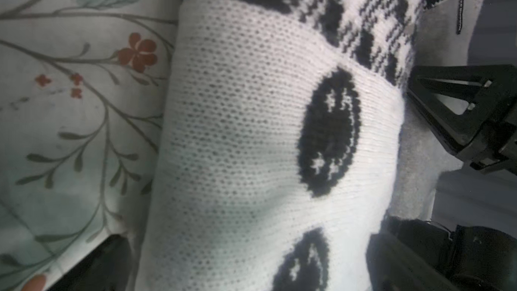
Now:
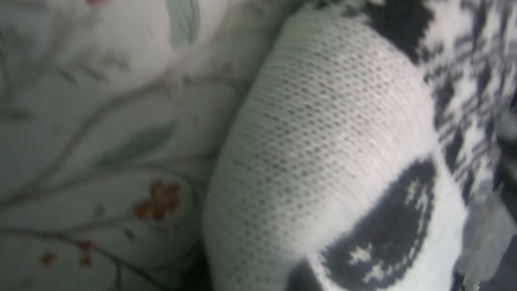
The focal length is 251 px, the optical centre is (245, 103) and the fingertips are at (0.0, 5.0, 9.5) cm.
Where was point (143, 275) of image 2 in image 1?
[130, 123]
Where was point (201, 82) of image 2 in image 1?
out of view
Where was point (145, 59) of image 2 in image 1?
out of view
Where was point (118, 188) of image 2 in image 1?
[101, 30]
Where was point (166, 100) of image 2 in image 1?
out of view
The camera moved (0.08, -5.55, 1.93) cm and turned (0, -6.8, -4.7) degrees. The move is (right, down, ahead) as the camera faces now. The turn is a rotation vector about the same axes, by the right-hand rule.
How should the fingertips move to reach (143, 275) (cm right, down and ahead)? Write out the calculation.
In image 1: (130, 123)
Lens distortion: small
With the camera's turn undone = (130, 123) rotated by (0, 6.8, 4.7) degrees = (163, 114)
Parallax in y = 114 - 275 = -161 px
Pixels from centre = 114 - 103 = 11 px
Depth = (focal length * move down - pixels from centre * move ahead) / parallax = (251 * (-5.55) - 11 * 1.93) / (-161) = (-1393.05 - 21.23) / (-161) = -1414.28 / (-161) = 8.8 cm
Right of the camera: about -3.6 cm
Down from the camera: about 5.6 cm
Offset = (right, down, depth) - fingertips = (-3.6, 5.6, 8.8) - (0.0, 5.0, 9.5) = (-3.6, 0.6, -0.7) cm
If I closed now, would that point be between the fingertips? maybe
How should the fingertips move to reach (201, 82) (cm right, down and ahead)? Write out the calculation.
In image 1: out of view, so can't triangulate
Depth: about 9.1 cm
Right of the camera = (x - centre x) * depth / focal length = (201 - 245) * 9.1 / 251 = -1.6 cm
Down from the camera = (y - centre y) * depth / focal length = (82 - 103) * 9.1 / 251 = -0.8 cm
Offset = (right, down, depth) - fingertips = (-1.6, -0.8, 9.1) - (0.0, 5.0, 9.5) = (-1.6, -5.8, -0.4) cm
If I closed now, would that point be between the fingertips? no
